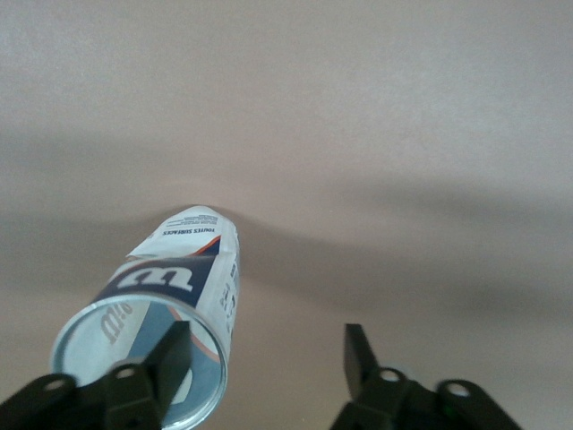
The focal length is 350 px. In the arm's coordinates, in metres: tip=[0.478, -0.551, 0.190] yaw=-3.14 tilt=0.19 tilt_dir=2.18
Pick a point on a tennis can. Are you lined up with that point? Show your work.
Tennis can: pixel (183, 278)
Where the gripper would land: (258, 234)
Error right in the image ~ -0.039 m
Error up in the image ~ 0.031 m, ignoring height (the point only appears below the landing spot because of the viewpoint)
Image right, in the arm's axes = (cos(yaw), sin(yaw)) = (cos(-3.14), sin(-3.14)) = (-1.000, -0.002)
Image up, in the arm's axes = (-sin(yaw), cos(yaw)) = (0.002, -1.000)
Move = error right * image right + error up * image up = -0.039 * (-1.000, -0.002) + 0.031 * (0.002, -1.000) = (0.039, -0.031) m
Goal = tip + move = (0.478, -0.551) + (0.039, -0.031) = (0.517, -0.582) m
Distance to move = sqrt(0.039**2 + (-0.031)**2) = 0.050 m
Lined up (within 0.02 m)? 0.050 >= 0.02, so no
